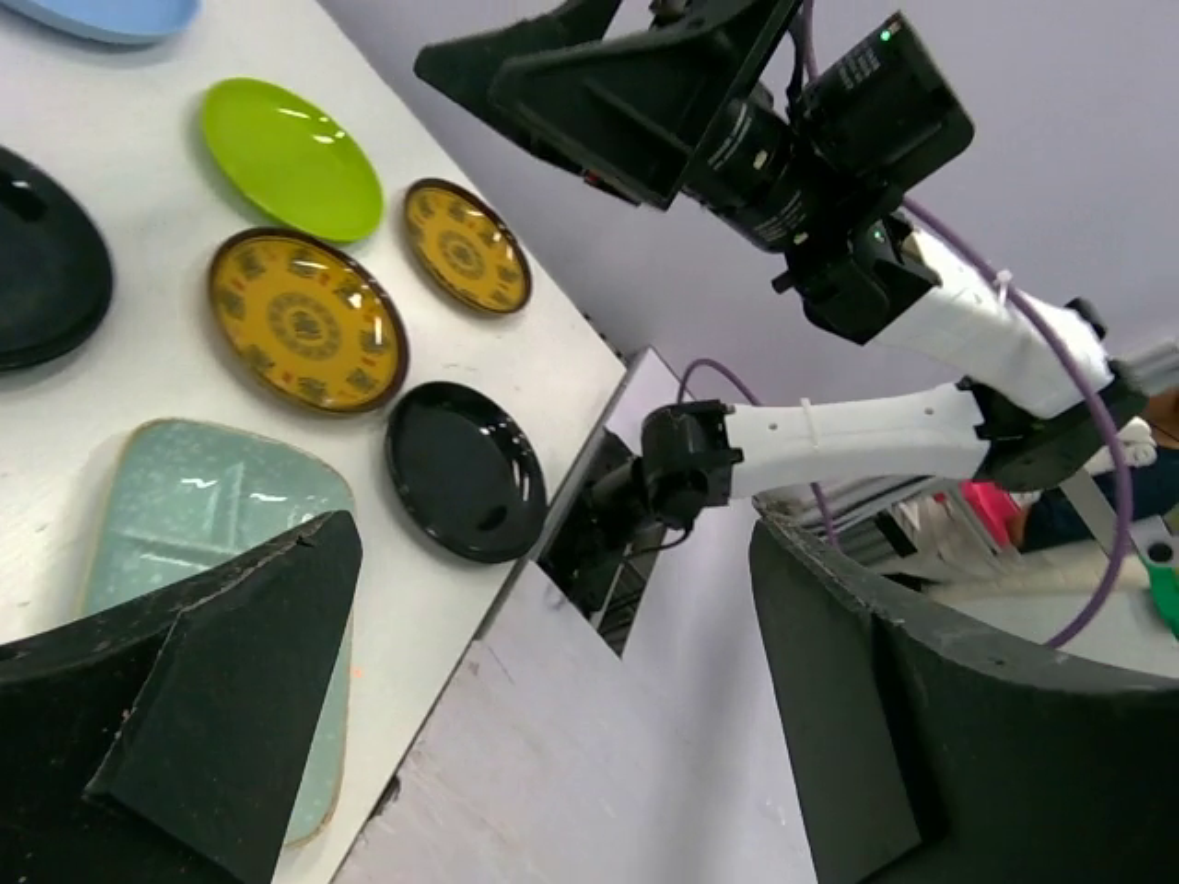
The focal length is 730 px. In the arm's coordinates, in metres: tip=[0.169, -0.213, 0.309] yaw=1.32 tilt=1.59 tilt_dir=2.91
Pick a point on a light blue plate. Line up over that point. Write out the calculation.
Light blue plate: pixel (203, 492)
Where the gripper would land: (90, 805)
Error right in the image ≈ -0.010 m (measured parallel to the ground, though from here the point appears right of the landing spot)
Error up in the image ≈ 0.160 m
Image right, in the arm's axes = (cos(yaw), sin(yaw)) = (cos(1.32), sin(1.32)) = (0.248, 0.969)
Image up, in the arm's axes = (-sin(yaw), cos(yaw)) = (-0.969, 0.248)
Move = error right × image right + error up × image up = -0.010 × (0.248, 0.969) + 0.160 × (-0.969, 0.248) = (-0.158, 0.030) m
Target = tip + move = (0.169, -0.213) + (-0.158, 0.030) = (0.011, -0.183) m
Length of the move = √((-0.158)² + 0.030²) = 0.161 m
Lined up to begin with (within 0.02 m)? 0.161 ≥ 0.02, so no
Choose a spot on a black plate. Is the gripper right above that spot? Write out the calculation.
Black plate: pixel (465, 468)
Where the gripper would land: (90, 805)
Error right in the image ≈ 0.157 m
Error up in the image ≈ 0.270 m
Image right, in the arm's axes = (cos(yaw), sin(yaw)) = (cos(1.32), sin(1.32)) = (0.248, 0.969)
Image up, in the arm's axes = (-sin(yaw), cos(yaw)) = (-0.969, 0.248)
Move = error right × image right + error up × image up = 0.157 × (0.248, 0.969) + 0.270 × (-0.969, 0.248) = (-0.223, 0.219) m
Target = tip + move = (0.169, -0.213) + (-0.223, 0.219) = (-0.054, 0.006) m
Length of the move = √((-0.223)² + 0.219²) = 0.313 m
Lined up (within 0.02 m)? 0.313 ≥ 0.02, so no
